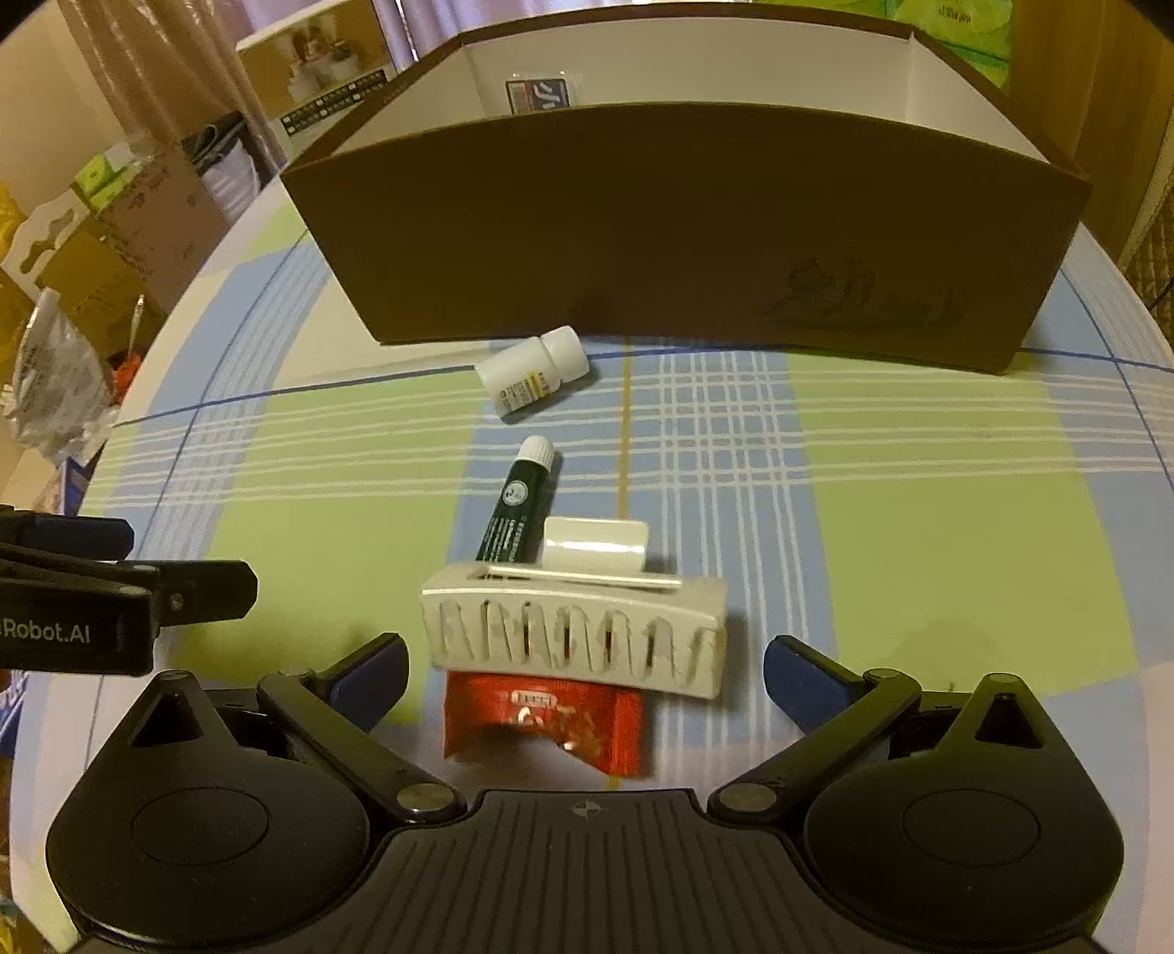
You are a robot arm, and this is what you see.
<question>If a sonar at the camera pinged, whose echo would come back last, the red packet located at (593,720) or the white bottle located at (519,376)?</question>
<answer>the white bottle</answer>
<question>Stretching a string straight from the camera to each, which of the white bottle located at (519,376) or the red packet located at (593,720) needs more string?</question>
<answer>the white bottle</answer>
